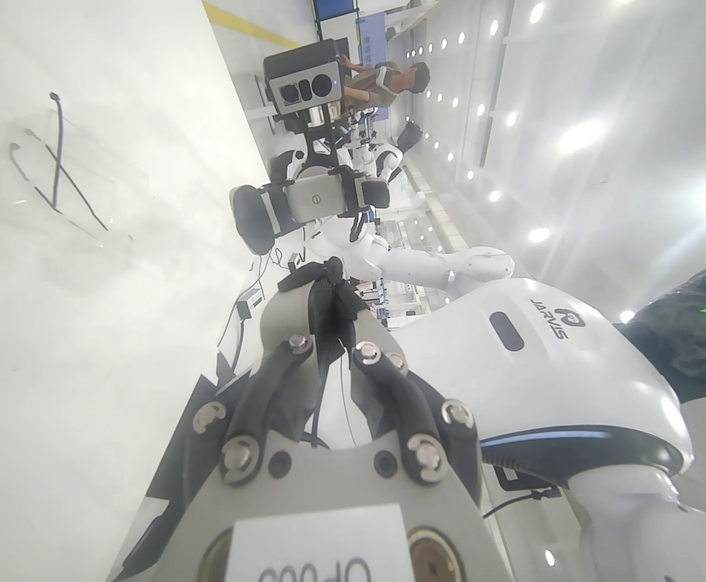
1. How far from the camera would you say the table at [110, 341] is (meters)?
Roughly 0.275 m
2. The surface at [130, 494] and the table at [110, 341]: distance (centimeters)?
Roughly 17.5 cm
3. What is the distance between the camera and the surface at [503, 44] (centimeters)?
Roughly 400.8 cm
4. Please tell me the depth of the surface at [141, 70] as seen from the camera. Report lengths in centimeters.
Roughly 35.6 cm
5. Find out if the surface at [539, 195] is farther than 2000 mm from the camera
Yes
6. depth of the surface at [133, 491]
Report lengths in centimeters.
Roughly 28.1 cm
